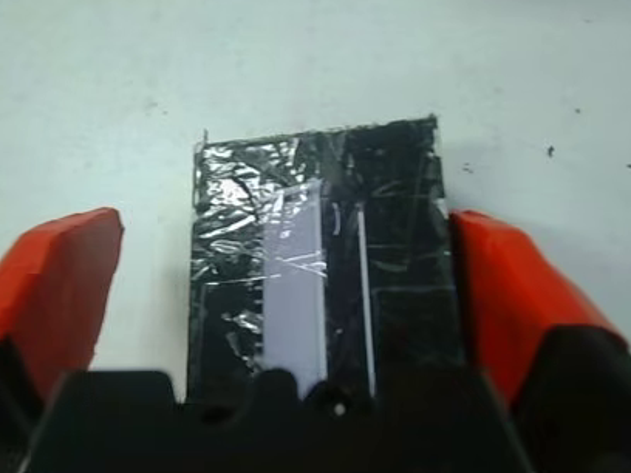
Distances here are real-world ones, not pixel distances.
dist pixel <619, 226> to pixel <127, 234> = 11.2 cm.
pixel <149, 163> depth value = 12.0 cm.
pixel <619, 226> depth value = 10.5 cm.
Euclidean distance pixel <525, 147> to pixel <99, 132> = 10.8 cm.
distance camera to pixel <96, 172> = 12.1 cm.
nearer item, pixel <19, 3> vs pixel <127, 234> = Pixel <127, 234>.
